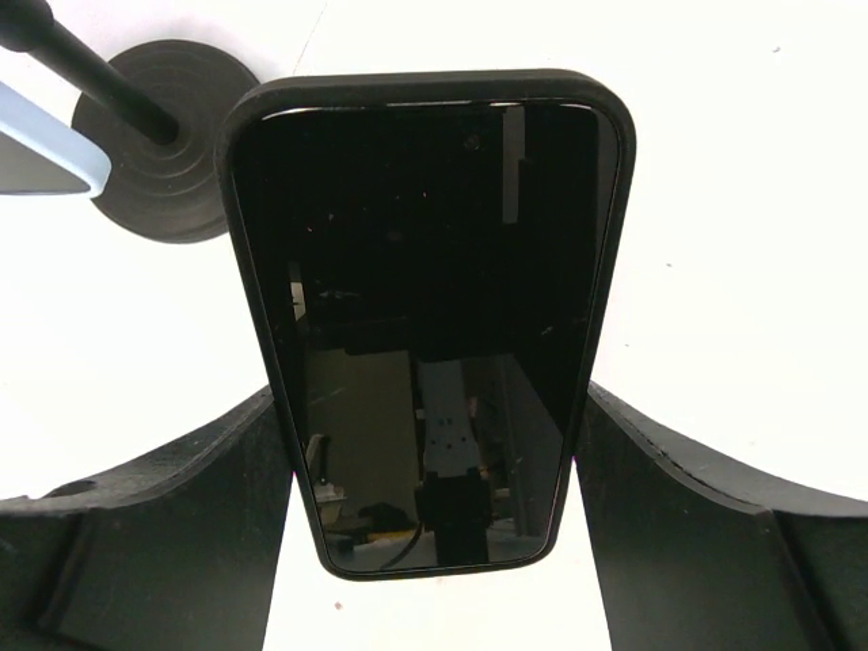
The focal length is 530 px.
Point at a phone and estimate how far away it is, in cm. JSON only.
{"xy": [426, 220], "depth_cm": 10.2}
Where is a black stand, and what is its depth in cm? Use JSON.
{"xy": [155, 105], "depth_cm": 26.1}
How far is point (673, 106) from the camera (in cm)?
30.5
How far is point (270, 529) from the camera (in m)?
0.117
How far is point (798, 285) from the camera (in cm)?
30.2
